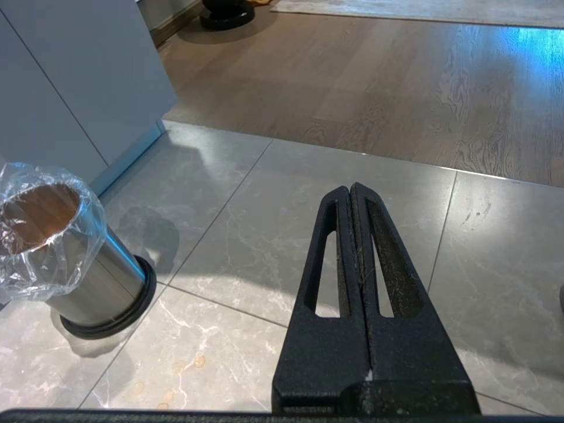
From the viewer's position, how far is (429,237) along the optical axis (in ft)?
2.98

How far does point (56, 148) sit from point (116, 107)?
20.8cm

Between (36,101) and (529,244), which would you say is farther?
(36,101)

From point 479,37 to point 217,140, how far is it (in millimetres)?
1184

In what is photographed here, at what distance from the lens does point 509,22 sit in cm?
155.7

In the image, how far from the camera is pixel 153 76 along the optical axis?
122.7 centimetres

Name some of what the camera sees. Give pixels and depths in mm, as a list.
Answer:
- trash bin (42, 246): 705 mm

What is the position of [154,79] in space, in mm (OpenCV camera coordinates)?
(-398, -418, 1235)

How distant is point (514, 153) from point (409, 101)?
0.41m

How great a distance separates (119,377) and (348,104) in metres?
1.07

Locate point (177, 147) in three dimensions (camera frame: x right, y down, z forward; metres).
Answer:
(-0.355, -0.220, 1.336)

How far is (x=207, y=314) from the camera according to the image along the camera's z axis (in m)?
0.89

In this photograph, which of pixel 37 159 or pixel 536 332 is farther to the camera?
pixel 37 159

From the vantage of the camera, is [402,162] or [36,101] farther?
[402,162]

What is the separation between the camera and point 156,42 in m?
1.99

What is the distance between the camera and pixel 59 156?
1.03 meters

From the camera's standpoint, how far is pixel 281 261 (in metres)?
0.95

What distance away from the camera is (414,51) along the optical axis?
1520 millimetres
